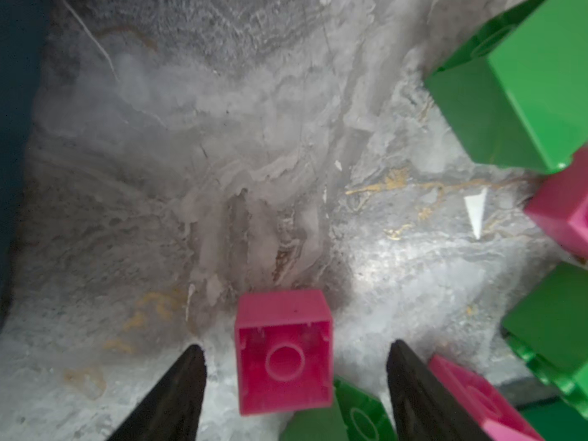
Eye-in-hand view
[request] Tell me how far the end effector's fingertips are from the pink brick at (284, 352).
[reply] About 4 mm
